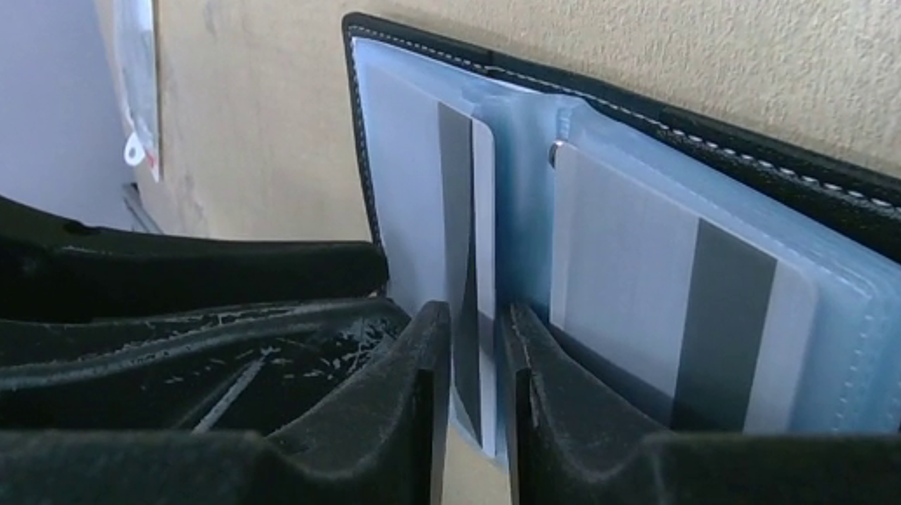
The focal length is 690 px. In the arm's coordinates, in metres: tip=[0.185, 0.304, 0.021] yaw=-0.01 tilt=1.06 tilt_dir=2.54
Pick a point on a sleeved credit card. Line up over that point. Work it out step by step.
Sleeved credit card: at (467, 216)
Going straight down, the gripper lands at: (476, 315)
Error right in the picture ~ 0.002 m
Error up in the picture ~ 0.024 m
Picture right, in the arm's axes = (cos(yaw), sin(yaw)) = (cos(-0.01), sin(-0.01)) = (1.000, -0.010)
Picture up, in the arm's axes = (-sin(yaw), cos(yaw)) = (0.010, 1.000)
Move = error right * picture right + error up * picture up = 0.002 * (1.000, -0.010) + 0.024 * (0.010, 1.000) = (0.002, 0.024) m
New position = tip + move = (0.185, 0.304) + (0.002, 0.024) = (0.187, 0.328) m
Distance to move = sqrt(0.002**2 + 0.024**2) = 0.024 m
Lined up already (within 0.02 m)? 0.024 >= 0.02, so no
